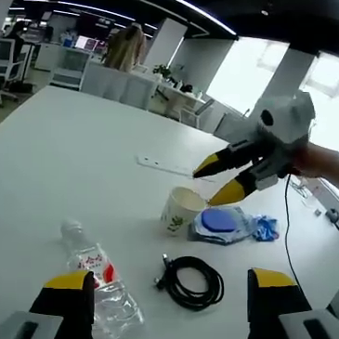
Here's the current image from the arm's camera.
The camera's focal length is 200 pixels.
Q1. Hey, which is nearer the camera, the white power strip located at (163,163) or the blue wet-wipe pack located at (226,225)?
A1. The blue wet-wipe pack

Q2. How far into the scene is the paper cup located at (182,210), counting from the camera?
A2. 340 millimetres

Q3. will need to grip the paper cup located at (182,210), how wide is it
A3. 59 millimetres

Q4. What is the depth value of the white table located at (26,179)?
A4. 310 millimetres

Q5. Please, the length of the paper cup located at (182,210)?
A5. 92 millimetres

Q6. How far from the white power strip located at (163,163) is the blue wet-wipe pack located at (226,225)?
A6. 273 millimetres

